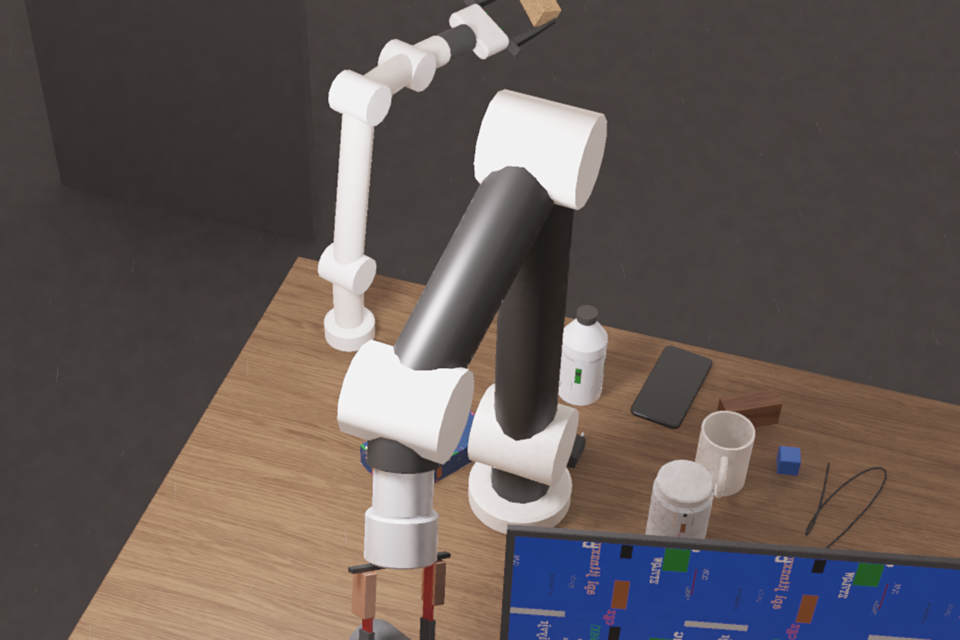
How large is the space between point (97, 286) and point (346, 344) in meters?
1.359

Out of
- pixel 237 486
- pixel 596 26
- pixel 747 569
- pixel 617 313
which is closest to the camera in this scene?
pixel 747 569

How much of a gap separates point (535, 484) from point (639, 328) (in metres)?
1.429

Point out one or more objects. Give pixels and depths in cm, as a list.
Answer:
- jar [681, 501]: 195.2 cm
- mug [725, 450]: 206.4 cm

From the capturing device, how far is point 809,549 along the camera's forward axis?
1491 millimetres

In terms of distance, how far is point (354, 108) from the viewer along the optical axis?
205.9 cm

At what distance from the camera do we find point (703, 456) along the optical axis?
209.9 cm

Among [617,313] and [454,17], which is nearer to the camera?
[454,17]

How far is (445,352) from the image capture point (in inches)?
64.69

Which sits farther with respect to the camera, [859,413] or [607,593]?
[859,413]

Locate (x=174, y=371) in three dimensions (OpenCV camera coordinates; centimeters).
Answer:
(-65.8, 11.1, 328.8)

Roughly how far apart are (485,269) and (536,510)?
20.36 inches

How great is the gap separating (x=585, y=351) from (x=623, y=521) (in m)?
0.250

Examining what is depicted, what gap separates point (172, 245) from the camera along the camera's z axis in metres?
3.589

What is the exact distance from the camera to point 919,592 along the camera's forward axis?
59.74 inches

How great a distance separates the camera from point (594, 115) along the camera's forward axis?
165.7 centimetres

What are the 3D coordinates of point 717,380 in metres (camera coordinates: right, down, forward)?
(0.357, 0.091, 2.294)

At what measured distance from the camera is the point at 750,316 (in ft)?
11.372
